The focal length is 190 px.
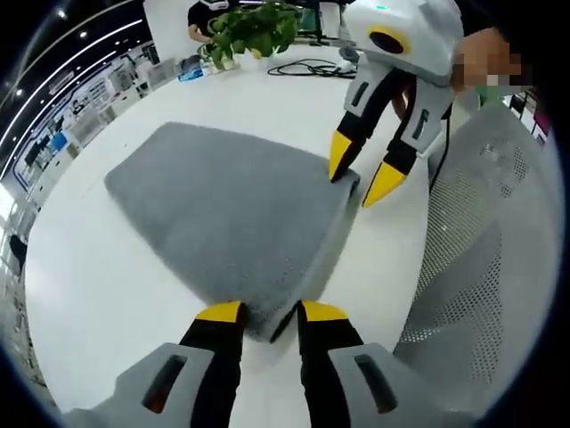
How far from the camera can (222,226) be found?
0.160 metres

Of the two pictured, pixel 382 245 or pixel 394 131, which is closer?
pixel 382 245

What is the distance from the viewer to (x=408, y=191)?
183 mm

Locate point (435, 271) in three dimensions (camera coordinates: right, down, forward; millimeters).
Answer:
(146, 50, 128)

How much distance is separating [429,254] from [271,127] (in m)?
0.273

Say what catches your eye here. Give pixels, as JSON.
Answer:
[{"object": "potted green plant", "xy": [254, 31]}, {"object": "white table", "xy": [107, 293]}, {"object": "black cable", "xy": [312, 67]}]

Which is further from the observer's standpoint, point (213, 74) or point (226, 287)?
point (213, 74)

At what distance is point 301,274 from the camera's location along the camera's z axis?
0.440 ft

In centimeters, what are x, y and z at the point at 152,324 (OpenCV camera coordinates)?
(-11.9, 9.9, 12.6)

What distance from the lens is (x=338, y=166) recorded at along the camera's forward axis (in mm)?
184

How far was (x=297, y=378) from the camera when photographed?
101 mm

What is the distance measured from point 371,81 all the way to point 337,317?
0.202m

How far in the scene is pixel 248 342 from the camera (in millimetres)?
120

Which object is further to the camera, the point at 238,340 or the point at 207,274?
the point at 207,274

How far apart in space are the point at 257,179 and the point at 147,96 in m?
1.064

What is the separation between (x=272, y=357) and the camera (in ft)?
0.368

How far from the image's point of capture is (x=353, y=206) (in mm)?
179

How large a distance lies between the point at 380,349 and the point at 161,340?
17.0 centimetres
